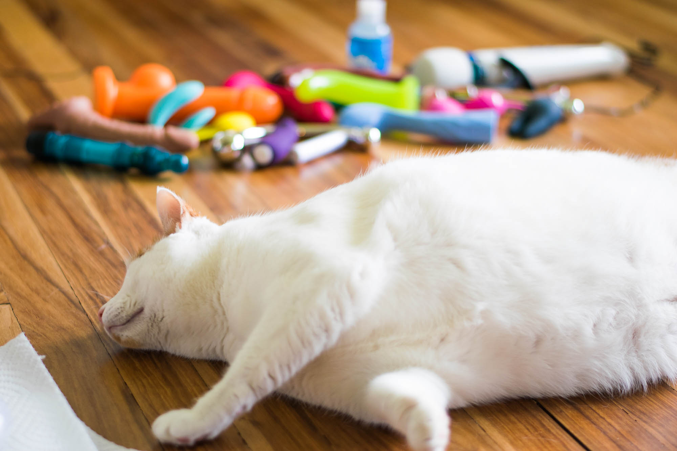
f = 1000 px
- How far should the jaws open to grab the orange silicone toy located at (164, 82)?
- 5.4 cm.
- Give me the depth of the magenta toy located at (285, 96).
- 111.3 cm.
- How far does the camera sit from the pink dildo located at (109, 127)?
- 101.3 cm.
- I'd like the distance from the camera to the turquoise curved toy located at (174, 102).
- 106.0 cm.
- How far does the orange silicone toy located at (164, 82) lie from the point of view of this shot?
- 110.8 cm.
